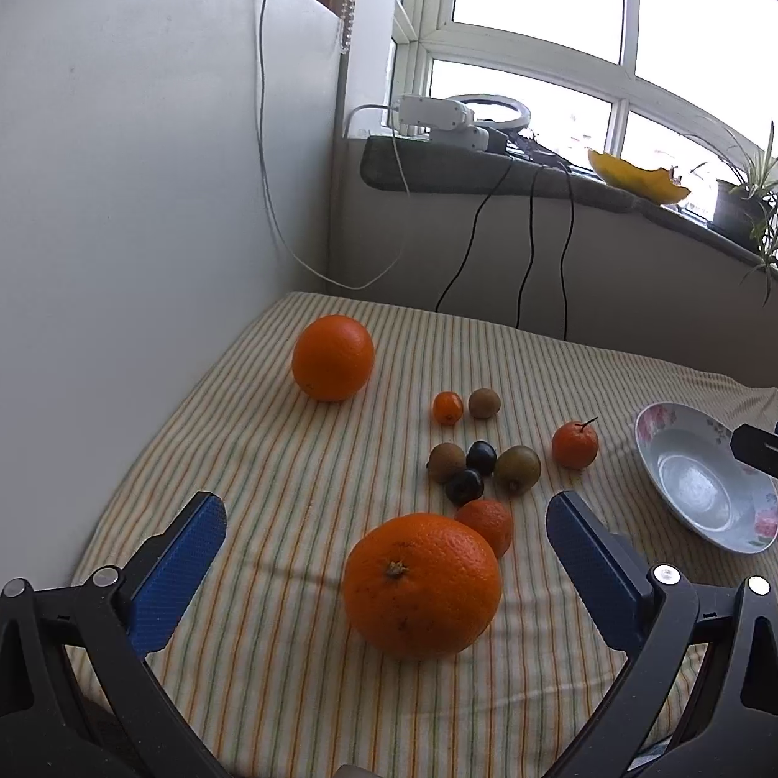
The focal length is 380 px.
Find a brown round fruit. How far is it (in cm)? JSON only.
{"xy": [448, 459], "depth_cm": 24.4}
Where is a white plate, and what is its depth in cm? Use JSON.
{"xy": [703, 485], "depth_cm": 24.6}
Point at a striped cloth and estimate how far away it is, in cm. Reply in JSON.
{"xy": [265, 667], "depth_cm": 13.9}
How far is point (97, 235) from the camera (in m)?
0.160
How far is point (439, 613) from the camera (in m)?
0.132
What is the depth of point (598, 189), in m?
0.451
